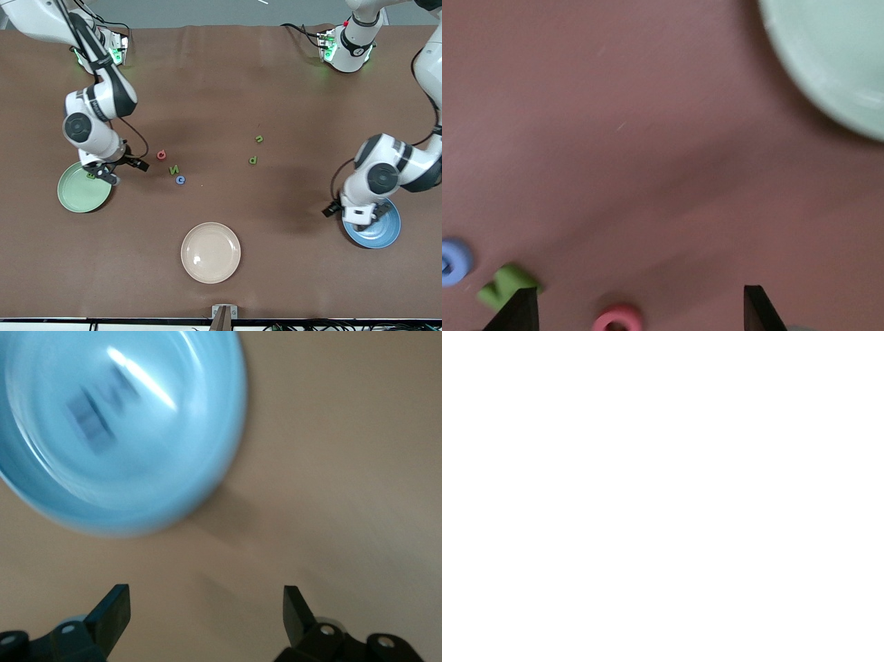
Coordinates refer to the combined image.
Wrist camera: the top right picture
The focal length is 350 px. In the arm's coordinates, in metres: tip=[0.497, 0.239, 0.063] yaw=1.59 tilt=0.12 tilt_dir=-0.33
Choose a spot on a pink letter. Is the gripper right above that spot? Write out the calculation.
Pink letter: pixel (617, 327)
Spot straight below the gripper: (650, 232)
Offset right in the image ≈ -0.024 m
Offset up in the image ≈ -0.073 m
Image right, in the arm's axes = (cos(yaw), sin(yaw)) = (cos(1.59), sin(1.59)) = (-0.019, 1.000)
Image up, in the arm's axes = (-sin(yaw), cos(yaw)) = (-1.000, -0.019)
Move = offset right × image right + offset up × image up = -0.024 × (-0.019, 1.000) + (-0.073) × (-1.000, -0.019) = (0.073, -0.023) m
New position = tip + move = (0.497, 0.239) + (0.073, -0.023) = (0.570, 0.216) m
Distance to move = √(0.073² + (-0.023)²) = 0.077 m
Lined up (within 0.02 m)? 0.077 ≥ 0.02, so no
